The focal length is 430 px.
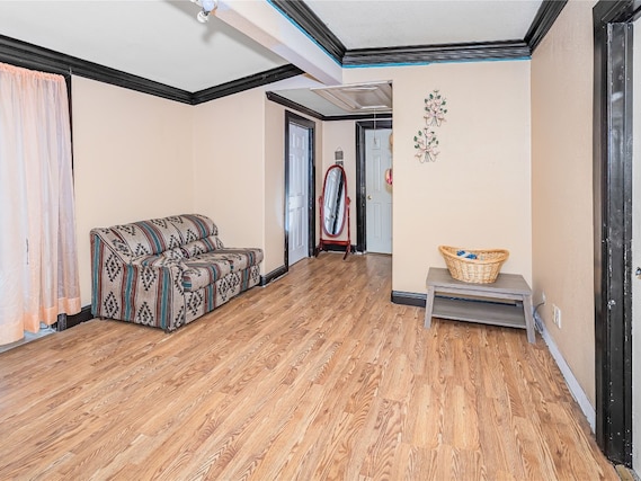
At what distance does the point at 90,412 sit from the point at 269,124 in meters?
3.54

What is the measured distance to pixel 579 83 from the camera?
2.22 metres

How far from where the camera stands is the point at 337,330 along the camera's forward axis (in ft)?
11.5

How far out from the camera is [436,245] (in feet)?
13.0

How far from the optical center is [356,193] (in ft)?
22.7

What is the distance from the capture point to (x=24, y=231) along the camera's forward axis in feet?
10.4

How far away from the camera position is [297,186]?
6085 mm

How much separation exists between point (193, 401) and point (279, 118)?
371 cm

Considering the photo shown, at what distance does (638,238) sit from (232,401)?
82.3 inches

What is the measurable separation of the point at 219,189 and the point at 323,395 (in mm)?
3208

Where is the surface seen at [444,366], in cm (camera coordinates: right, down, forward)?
(82, 83, 280)

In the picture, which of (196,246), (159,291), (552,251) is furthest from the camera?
(196,246)

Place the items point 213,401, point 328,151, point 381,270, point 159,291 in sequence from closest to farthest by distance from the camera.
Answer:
1. point 213,401
2. point 159,291
3. point 381,270
4. point 328,151

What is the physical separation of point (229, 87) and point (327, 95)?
1.11 m

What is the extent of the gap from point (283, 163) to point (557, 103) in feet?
10.9

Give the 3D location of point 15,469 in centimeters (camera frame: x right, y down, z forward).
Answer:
(-129, 97, 181)

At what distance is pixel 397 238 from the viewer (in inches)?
162

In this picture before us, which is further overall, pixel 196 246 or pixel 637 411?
pixel 196 246

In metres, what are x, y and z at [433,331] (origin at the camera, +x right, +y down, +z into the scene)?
(0.91, 0.74, 3.43)

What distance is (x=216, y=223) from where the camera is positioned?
199 inches

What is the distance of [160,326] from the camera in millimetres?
3495

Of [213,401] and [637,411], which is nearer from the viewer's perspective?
[637,411]

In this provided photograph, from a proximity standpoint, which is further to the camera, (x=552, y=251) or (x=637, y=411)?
(x=552, y=251)
